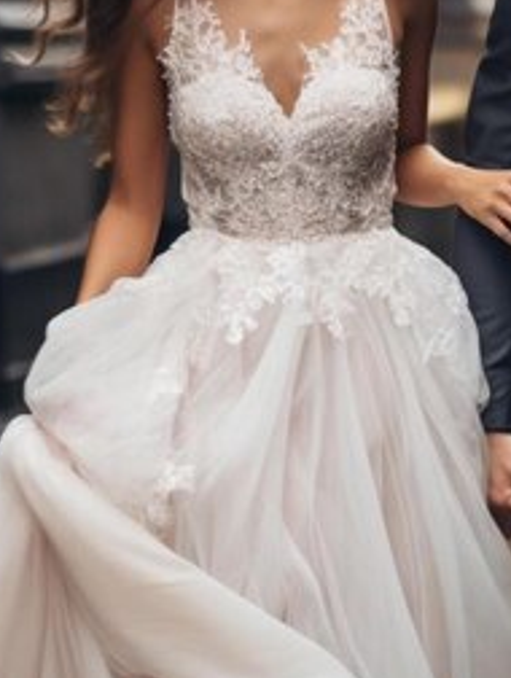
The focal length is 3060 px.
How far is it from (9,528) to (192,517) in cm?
25

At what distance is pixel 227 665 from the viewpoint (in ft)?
13.2

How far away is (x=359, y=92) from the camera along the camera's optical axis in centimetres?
447

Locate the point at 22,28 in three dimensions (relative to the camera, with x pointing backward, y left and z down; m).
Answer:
(-12.20, 0.92, -1.23)

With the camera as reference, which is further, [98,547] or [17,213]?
[17,213]

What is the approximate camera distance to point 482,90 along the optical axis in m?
4.43

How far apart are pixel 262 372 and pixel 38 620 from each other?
475 millimetres

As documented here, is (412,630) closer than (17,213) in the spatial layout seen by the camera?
Yes

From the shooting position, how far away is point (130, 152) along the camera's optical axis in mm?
4613

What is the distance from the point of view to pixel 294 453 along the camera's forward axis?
4.31 metres

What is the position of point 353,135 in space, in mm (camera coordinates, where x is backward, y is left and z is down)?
(-4475, -144, -296)

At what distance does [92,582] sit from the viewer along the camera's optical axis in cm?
408

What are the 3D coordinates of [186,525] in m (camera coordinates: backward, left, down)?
(-4.23, 0.09, 0.26)

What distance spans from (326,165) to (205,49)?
0.24 m

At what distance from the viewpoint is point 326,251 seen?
446 cm

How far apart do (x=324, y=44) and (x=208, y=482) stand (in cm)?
71

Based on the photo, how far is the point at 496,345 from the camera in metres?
4.34

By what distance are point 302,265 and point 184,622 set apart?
638 millimetres

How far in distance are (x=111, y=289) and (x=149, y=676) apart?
0.65 m

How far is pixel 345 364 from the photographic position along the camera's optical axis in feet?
14.3

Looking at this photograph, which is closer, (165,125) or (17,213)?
(165,125)
